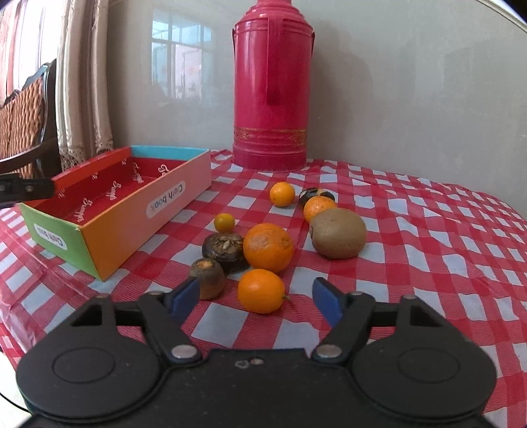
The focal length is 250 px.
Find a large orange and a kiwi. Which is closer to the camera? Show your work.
Large orange: at (267, 246), depth ≈ 19.0 cm
Kiwi: at (337, 230), depth ≈ 21.4 cm
Compare the depths: 19.0 < 21.4
Closer to the camera: large orange
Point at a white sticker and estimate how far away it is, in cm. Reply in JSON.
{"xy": [160, 202], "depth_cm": 25.5}
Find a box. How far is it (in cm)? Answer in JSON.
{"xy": [141, 189], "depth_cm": 21.9}
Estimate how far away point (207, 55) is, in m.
0.506
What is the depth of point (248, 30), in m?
0.330
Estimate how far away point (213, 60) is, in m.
0.509
